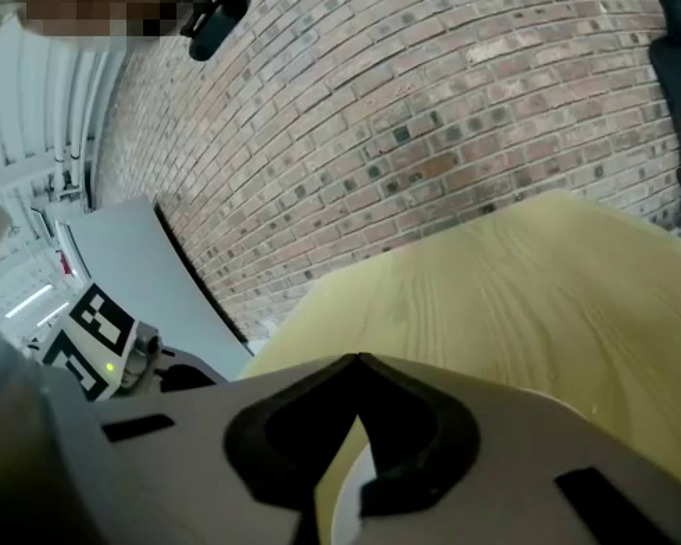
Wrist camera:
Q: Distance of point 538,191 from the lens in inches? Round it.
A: 16
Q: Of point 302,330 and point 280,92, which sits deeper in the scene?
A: point 280,92
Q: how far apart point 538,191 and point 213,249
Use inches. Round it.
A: 55
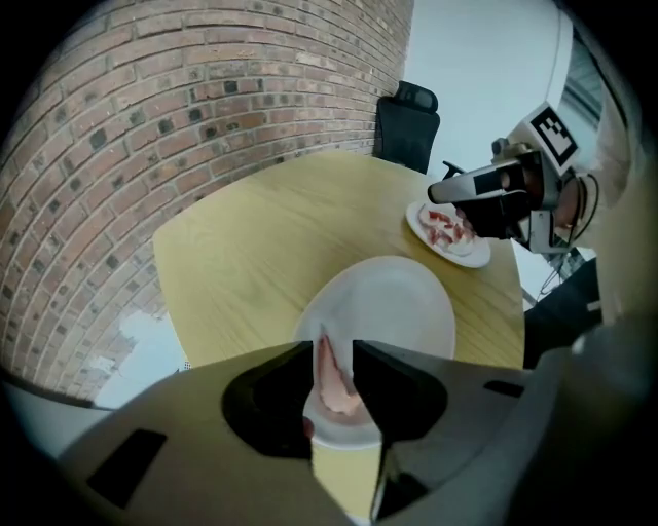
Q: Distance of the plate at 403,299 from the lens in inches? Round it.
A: 6
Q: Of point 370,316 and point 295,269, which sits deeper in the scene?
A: point 295,269
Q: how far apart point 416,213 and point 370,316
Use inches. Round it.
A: 8
